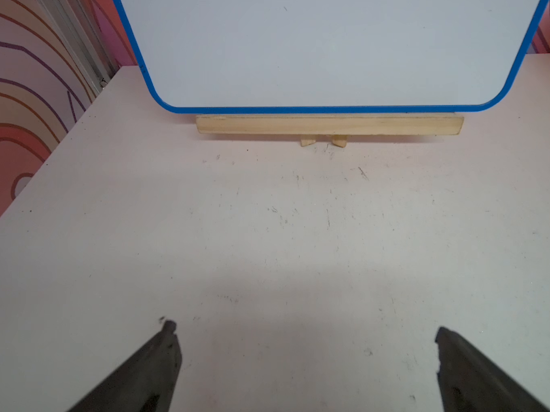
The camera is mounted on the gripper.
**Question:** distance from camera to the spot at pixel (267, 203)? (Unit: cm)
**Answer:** 22.7 centimeters.

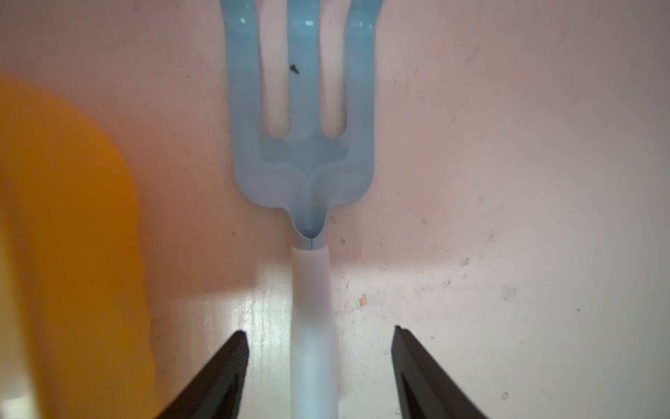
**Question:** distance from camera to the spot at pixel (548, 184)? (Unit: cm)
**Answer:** 13.8 centimeters.

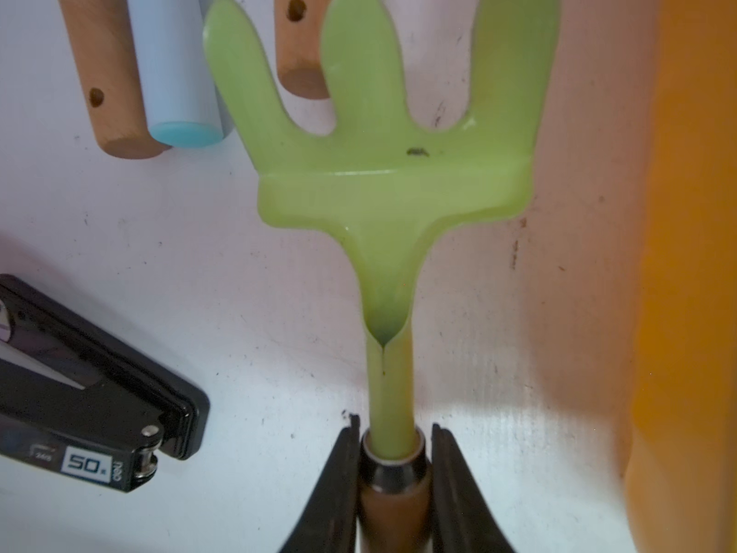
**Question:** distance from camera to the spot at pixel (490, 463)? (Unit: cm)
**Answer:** 12.4 centimeters.

